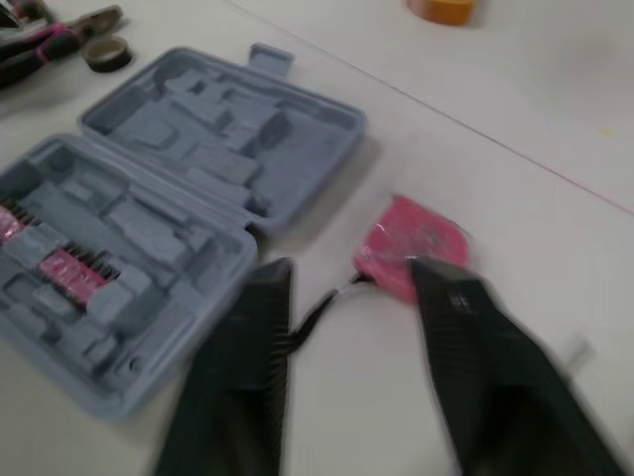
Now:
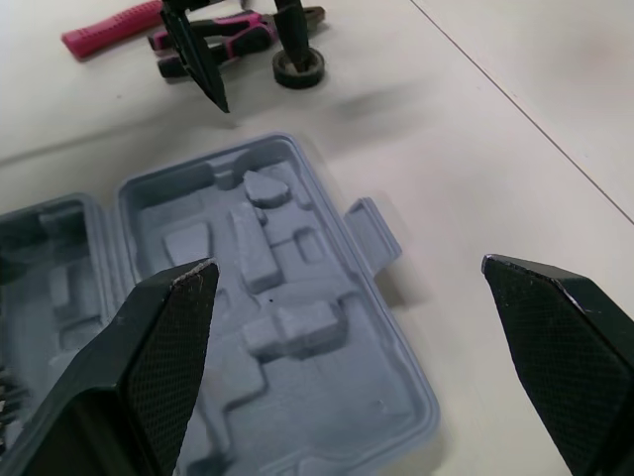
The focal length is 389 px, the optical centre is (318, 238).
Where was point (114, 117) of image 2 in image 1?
out of view
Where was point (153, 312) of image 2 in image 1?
on the gripper
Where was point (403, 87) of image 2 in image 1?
[196, 45]
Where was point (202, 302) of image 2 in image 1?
on the gripper
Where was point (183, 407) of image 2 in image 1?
on the gripper
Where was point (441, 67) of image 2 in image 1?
[224, 24]
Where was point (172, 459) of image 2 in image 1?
on the gripper
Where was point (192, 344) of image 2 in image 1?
on the gripper
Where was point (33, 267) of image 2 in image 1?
out of view
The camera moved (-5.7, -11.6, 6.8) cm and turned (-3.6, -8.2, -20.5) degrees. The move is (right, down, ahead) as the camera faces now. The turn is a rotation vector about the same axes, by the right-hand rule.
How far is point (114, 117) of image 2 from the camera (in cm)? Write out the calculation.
Same point in image 1: out of view, so can't triangulate
Depth by eye: about 29.2 cm
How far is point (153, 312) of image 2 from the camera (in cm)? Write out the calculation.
Same point in image 1: it moves with the camera, so can't triangulate
Depth by eye: about 6.8 cm
